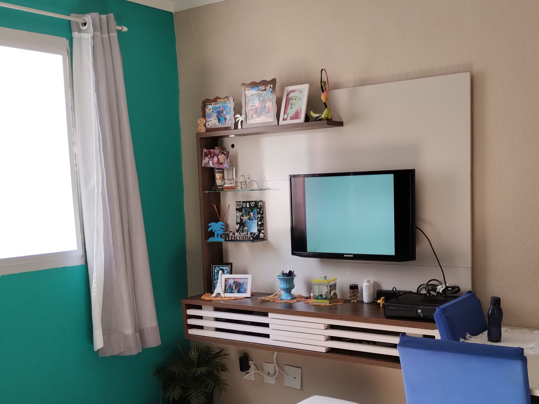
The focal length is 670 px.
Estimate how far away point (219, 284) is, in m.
3.70
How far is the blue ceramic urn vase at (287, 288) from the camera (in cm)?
359.2
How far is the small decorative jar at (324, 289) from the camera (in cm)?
346.7
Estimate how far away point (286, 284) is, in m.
3.54
